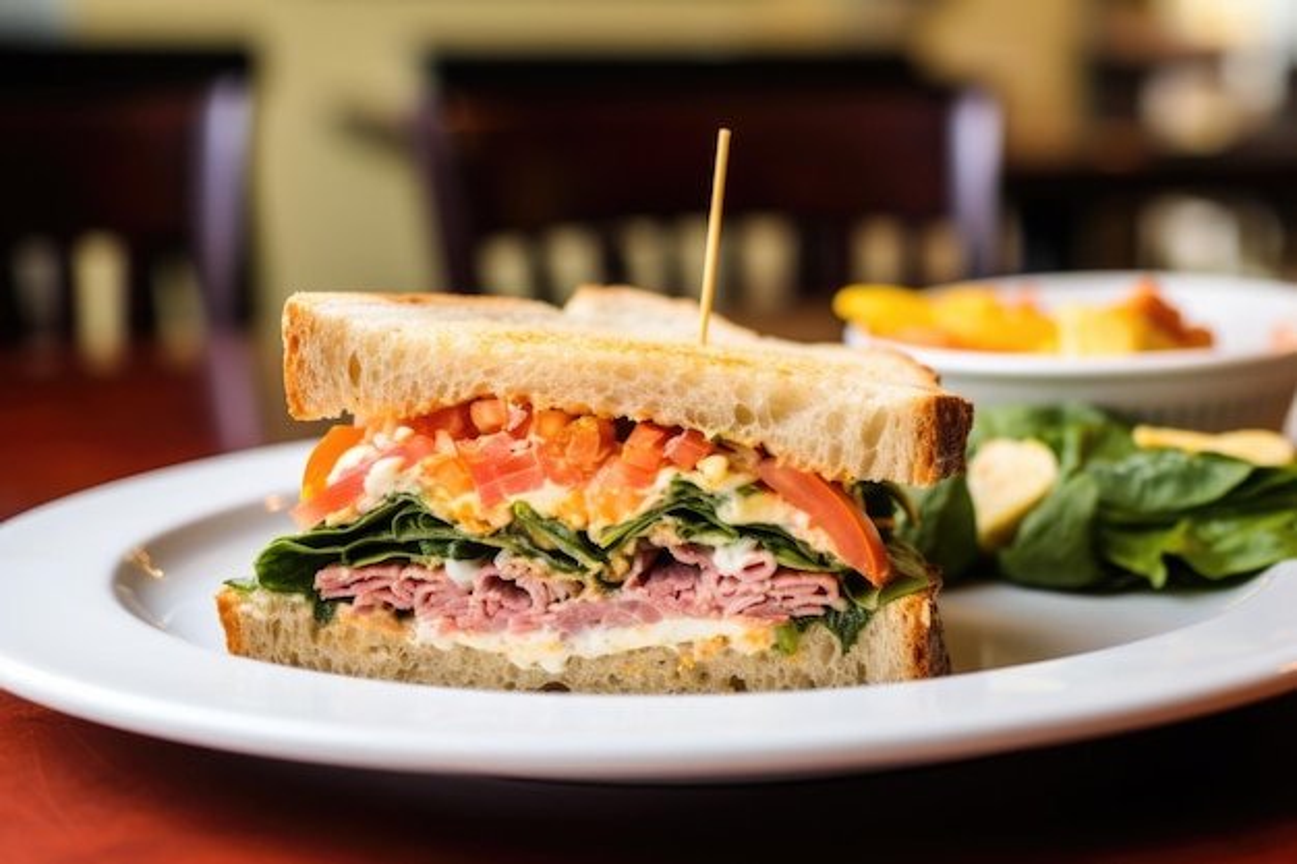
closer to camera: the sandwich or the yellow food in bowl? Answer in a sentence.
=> Pretty sure it's the sandwich.
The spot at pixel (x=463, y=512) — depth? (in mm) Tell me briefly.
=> Around 465 millimeters.
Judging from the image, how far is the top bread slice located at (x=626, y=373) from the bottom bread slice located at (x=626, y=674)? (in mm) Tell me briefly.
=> About 54 millimeters apart.
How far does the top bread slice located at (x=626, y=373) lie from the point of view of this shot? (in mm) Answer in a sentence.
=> The top bread slice located at (x=626, y=373) sits about 458 millimeters away.
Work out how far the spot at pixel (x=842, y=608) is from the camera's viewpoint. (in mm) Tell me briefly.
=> 458 millimeters or so.
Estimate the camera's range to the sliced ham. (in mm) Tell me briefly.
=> Estimated at 466 millimeters.
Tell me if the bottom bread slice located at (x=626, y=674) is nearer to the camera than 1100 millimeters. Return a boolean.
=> True
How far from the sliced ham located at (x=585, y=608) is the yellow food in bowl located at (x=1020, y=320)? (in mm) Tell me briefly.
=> About 174 millimeters, straight-line.
